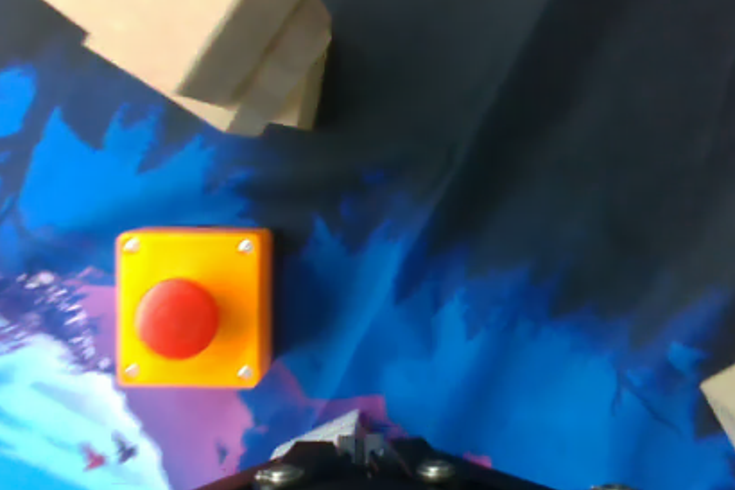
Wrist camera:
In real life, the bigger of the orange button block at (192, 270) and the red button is the orange button block.
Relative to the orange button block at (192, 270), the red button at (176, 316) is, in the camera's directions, 0 centimeters left, 2 centimeters down and 2 centimeters back.
